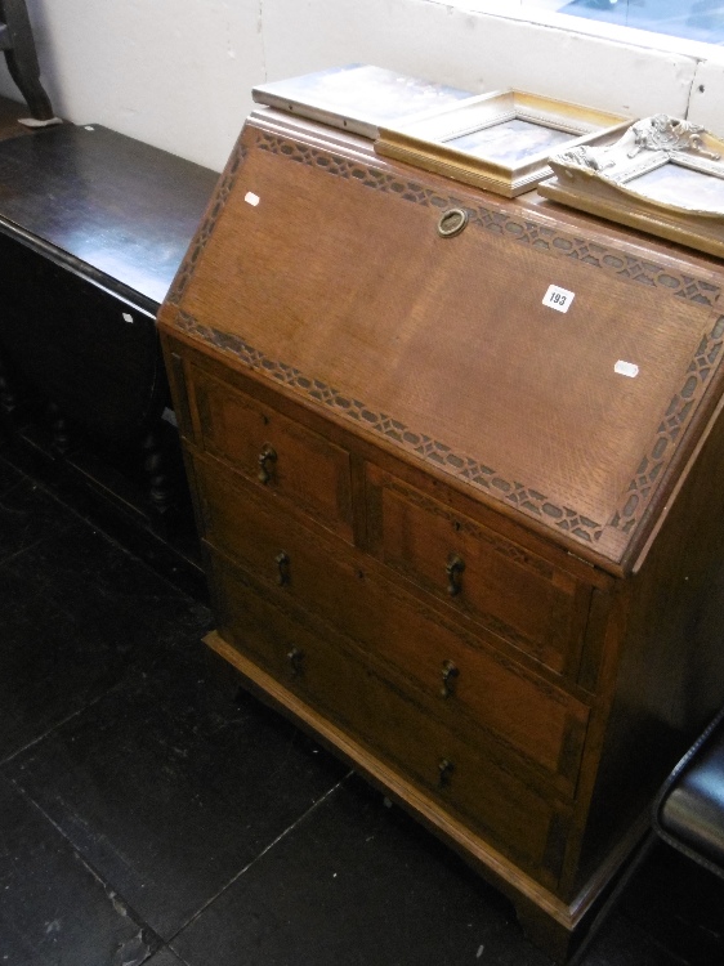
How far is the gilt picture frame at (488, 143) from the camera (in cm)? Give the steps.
Edge pixels: (375, 149), (631, 122)
Physical span ≈ 35.1 cm
Span in the image = √((631 - 375)² + (149 - 122)²) = 257 px
Focal length ≈ 900 px
Distance from the camera = focal length × physical span / span in the image = 900 × 35.1 / 257 = 122.9 cm
